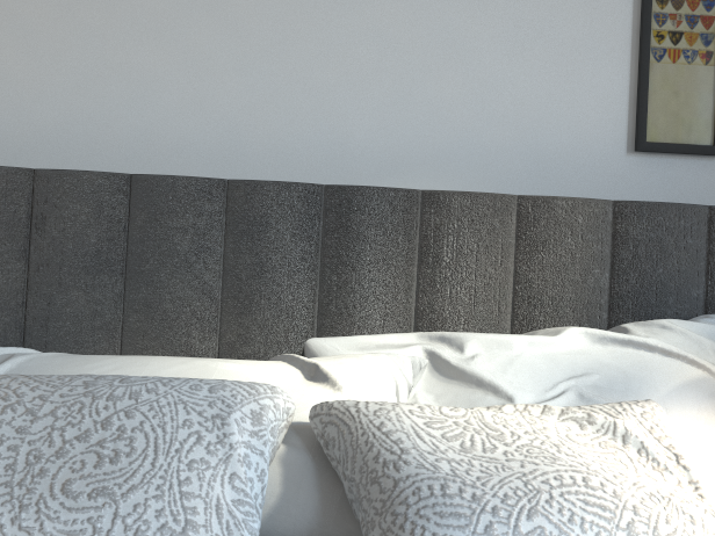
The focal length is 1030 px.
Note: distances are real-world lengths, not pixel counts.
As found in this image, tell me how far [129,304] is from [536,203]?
73 centimetres

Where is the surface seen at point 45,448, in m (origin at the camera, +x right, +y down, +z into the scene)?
(-0.34, 0.20, 1.15)

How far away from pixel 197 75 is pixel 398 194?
478 millimetres

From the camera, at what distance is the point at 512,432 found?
49.8 inches

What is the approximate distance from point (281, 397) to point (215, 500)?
233 millimetres

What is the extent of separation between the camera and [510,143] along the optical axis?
6.38 feet

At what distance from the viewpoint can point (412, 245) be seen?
1.79 meters

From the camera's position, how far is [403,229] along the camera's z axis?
178 centimetres

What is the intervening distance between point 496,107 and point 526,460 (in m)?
0.92

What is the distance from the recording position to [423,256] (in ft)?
5.86

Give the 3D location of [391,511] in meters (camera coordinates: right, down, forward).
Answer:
(0.04, 0.26, 1.12)

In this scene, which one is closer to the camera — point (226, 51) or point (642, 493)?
point (642, 493)

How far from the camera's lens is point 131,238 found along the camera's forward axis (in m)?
1.80

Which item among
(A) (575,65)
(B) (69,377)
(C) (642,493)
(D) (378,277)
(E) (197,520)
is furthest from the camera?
(A) (575,65)

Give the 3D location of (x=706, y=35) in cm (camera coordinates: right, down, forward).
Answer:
(67, -44, 193)

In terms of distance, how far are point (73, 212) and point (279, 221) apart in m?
0.35

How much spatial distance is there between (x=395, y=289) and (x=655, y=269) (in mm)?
454

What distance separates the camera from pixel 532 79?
1.95 meters

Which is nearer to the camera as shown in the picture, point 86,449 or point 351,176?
point 86,449

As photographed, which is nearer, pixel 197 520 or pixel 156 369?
pixel 197 520

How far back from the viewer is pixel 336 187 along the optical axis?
1.79 metres

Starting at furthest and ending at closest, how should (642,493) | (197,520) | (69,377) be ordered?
(69,377) → (642,493) → (197,520)

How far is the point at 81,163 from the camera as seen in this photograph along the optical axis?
6.45 ft
